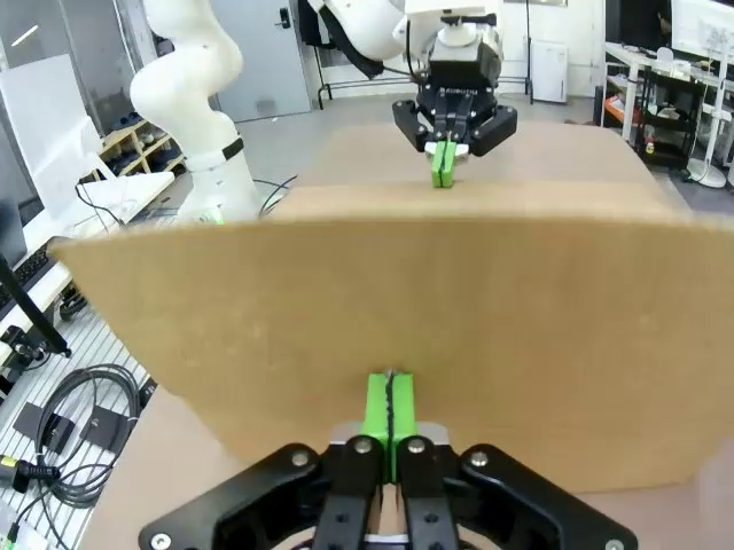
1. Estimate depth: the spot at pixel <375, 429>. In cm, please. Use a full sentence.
The depth of the spot at pixel <375, 429> is 12.9 cm.
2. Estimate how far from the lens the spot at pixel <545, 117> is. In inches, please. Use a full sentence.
The distance between the lens and the spot at pixel <545, 117> is 116.7 in.
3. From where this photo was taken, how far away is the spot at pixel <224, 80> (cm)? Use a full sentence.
In this image, the depth of the spot at pixel <224, 80> is roughly 65.4 cm.
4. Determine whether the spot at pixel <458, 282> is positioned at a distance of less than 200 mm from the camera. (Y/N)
Y
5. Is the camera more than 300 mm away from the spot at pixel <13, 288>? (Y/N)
Y
